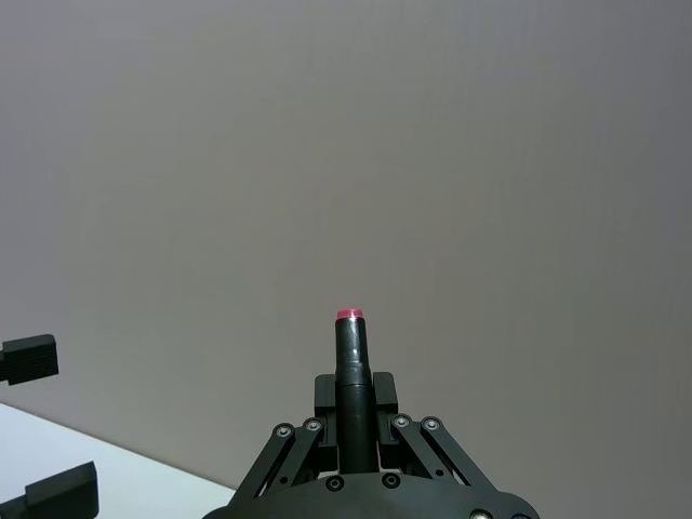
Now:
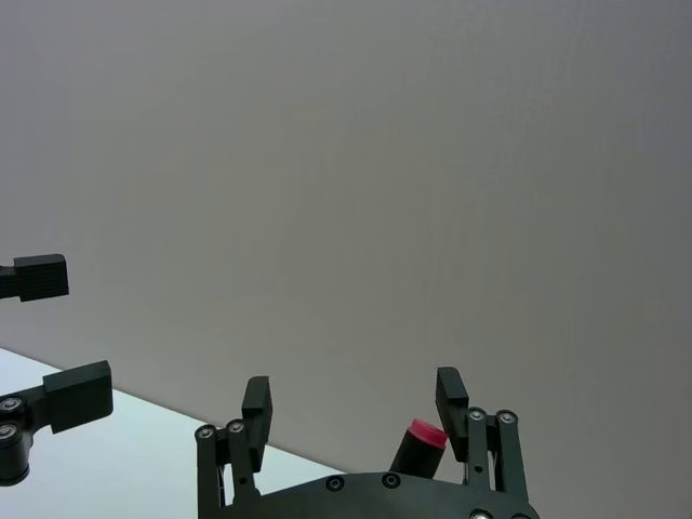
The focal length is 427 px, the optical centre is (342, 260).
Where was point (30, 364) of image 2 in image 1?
[32, 423]
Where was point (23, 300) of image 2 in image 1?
[11, 383]
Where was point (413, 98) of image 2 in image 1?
[409, 152]
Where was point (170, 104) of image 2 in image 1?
[168, 161]
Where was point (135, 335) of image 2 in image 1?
[137, 390]
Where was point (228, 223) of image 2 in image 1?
[228, 277]
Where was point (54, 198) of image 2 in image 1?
[56, 254]
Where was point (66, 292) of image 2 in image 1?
[56, 372]
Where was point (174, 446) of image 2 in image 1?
[176, 508]
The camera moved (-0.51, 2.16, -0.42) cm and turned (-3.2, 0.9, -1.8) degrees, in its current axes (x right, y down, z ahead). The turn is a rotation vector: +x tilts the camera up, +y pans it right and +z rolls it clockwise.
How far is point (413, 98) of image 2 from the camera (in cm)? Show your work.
In image 1: (409, 152)
Lens distortion: small
Corrected for the turn = (409, 152) rotated by (3.2, -0.9, 1.8) degrees = (407, 129)
Shift in y = 129 - 98 = 31 px
Pixels from centre = 129 - 260 = -131 px
Depth = (focal length * move down - pixels from centre * move ahead) / shift = (427 * 2.16 - (-131) * (-0.42)) / 31 = (922.32 - 55.02) / 31 = 867.3 / 31 = 28.0 cm
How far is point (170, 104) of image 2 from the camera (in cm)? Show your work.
In image 1: (168, 161)
Lens distortion: small
Corrected for the turn = (168, 161) rotated by (3.2, -0.9, 1.8) degrees = (161, 129)
Shift in y = 129 - 104 = 25 px
Pixels from centre = 129 - 260 = -131 px
Depth = (focal length * move down - pixels from centre * move ahead) / shift = (427 * 2.16 - (-131) * (-0.42)) / 25 = (922.32 - 55.02) / 25 = 867.3 / 25 = 34.7 cm
